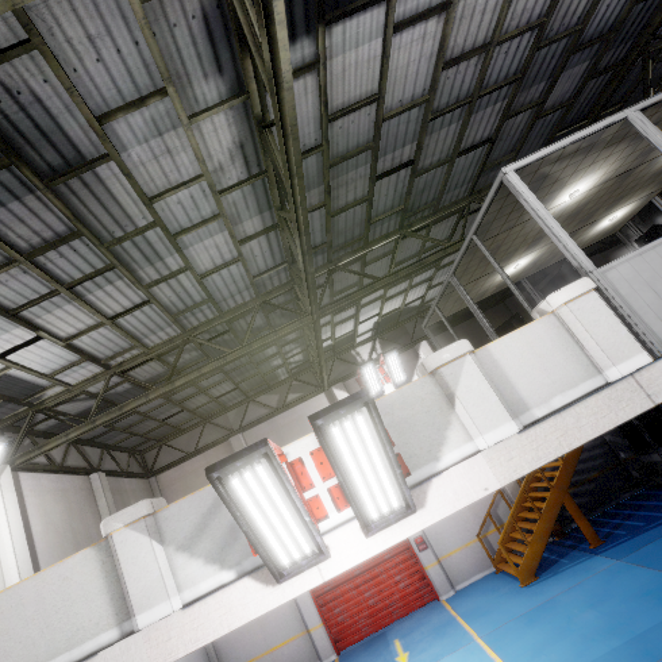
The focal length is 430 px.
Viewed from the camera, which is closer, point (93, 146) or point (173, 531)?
point (173, 531)

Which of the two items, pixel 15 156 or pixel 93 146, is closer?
pixel 15 156

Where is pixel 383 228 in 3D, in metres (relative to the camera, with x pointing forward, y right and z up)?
(10.33, 1.16, 2.38)

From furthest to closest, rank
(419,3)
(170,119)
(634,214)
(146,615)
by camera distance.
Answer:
(634,214) > (419,3) > (170,119) > (146,615)

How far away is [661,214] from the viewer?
1862 centimetres

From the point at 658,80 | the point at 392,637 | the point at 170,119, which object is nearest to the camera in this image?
the point at 170,119

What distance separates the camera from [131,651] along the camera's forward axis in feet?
13.6

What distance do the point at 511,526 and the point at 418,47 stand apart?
47.8 ft

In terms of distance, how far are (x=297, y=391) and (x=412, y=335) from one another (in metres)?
5.14

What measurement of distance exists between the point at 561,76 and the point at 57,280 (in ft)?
31.7

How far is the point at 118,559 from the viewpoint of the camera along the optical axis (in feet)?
14.5

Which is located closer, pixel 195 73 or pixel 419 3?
pixel 195 73

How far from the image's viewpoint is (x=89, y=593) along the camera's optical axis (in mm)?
4426

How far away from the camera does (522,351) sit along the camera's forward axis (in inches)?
209

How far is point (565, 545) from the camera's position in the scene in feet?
46.4

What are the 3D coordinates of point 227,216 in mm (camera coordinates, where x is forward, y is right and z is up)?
(7088, -1751, 1889)

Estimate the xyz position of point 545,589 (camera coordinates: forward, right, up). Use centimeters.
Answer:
(1175, 553, -679)

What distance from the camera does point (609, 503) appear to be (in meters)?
15.6

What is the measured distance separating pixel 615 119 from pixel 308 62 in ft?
14.1

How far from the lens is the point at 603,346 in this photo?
5.18 m

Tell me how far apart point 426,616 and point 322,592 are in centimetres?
342

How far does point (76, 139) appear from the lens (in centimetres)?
476

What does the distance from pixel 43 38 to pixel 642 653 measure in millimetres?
11975
